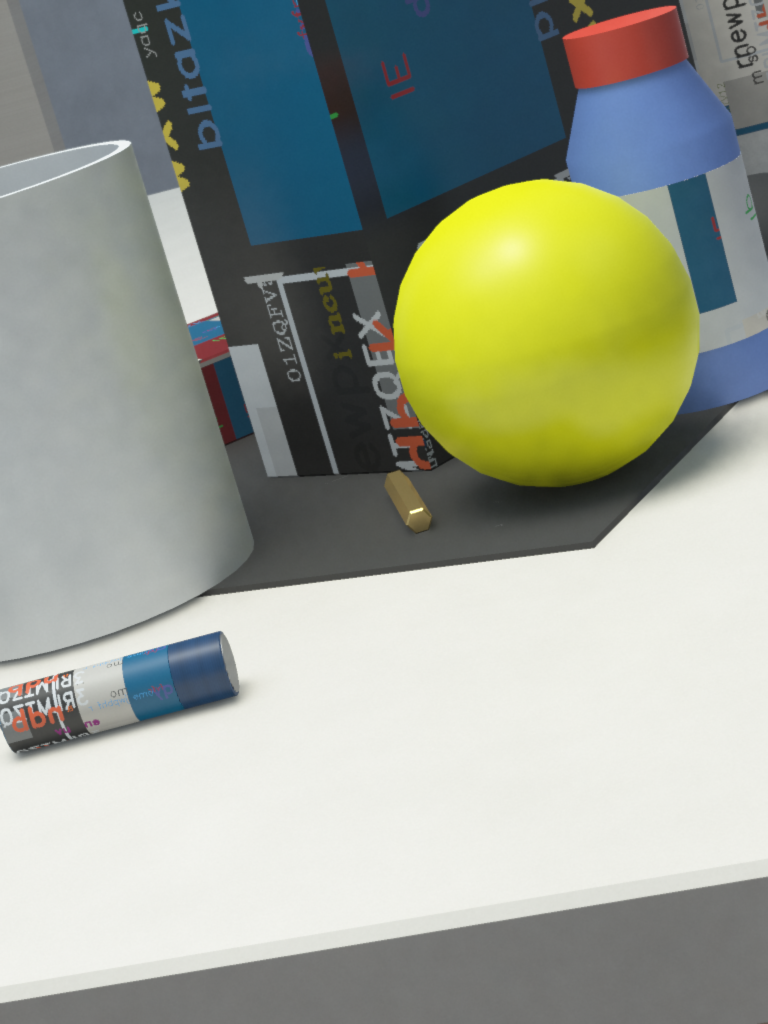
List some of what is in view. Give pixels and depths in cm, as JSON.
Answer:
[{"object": "battery", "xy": [118, 692], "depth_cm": 51.9}, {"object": "ball", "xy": [546, 333], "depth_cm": 56.2}]

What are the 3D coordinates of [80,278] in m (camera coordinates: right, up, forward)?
(-0.071, 0.055, 0.580)

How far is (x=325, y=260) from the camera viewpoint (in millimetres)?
651

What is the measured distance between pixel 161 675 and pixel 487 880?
0.455 feet

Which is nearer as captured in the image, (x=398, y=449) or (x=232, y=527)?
(x=232, y=527)

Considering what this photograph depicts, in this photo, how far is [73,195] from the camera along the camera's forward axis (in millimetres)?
578

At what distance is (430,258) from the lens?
581 mm

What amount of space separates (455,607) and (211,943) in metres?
0.152

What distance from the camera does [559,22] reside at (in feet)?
2.288

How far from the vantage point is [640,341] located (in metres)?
0.567

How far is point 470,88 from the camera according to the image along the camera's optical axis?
670 mm

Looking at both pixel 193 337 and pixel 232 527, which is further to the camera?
pixel 193 337

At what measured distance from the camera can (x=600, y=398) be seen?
0.567 m

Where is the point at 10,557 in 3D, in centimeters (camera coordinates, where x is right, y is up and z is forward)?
(-8.9, -1.1, 58.7)

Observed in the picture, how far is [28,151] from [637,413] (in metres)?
2.176

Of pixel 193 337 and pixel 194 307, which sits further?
pixel 194 307

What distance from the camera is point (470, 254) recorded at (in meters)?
0.571

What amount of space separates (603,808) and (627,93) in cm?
26.2
